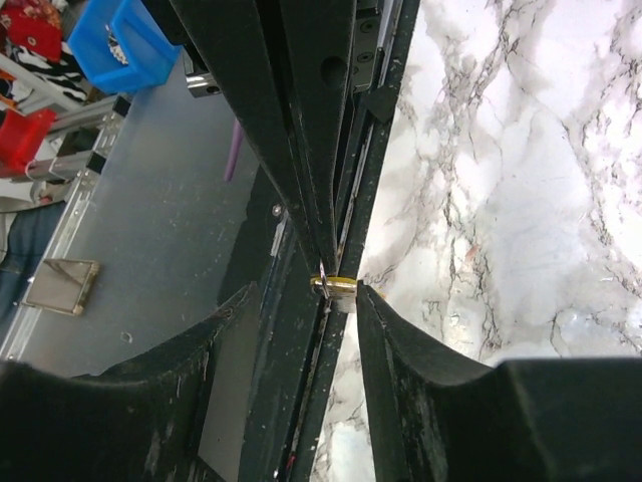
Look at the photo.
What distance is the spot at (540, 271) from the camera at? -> approximately 25.9 cm
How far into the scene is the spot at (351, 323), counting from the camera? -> approximately 31.9 cm
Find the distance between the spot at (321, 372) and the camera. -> approximately 32.0 cm
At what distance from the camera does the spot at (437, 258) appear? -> approximately 30.1 cm
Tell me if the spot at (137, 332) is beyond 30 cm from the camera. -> yes
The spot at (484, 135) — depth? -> approximately 31.9 cm
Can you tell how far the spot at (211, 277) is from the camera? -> approximately 42.6 cm
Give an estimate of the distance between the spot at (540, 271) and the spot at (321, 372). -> approximately 17.9 cm
